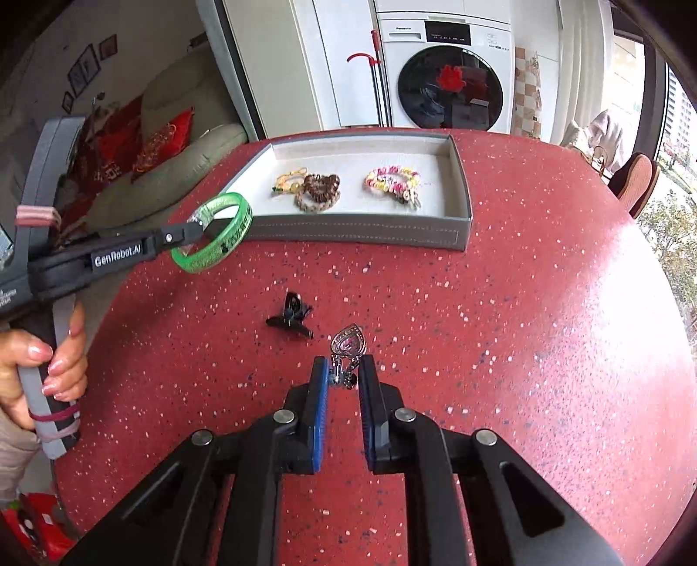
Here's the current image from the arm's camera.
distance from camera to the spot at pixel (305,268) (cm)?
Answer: 24.5cm.
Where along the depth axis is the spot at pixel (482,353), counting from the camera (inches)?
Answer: 6.6in.
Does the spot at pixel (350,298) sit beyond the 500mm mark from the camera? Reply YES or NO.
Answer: NO.
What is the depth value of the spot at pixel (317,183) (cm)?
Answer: 30.2cm.
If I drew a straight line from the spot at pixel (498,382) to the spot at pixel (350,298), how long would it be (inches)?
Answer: 5.2in.
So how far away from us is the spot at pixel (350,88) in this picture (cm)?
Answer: 100.1cm.
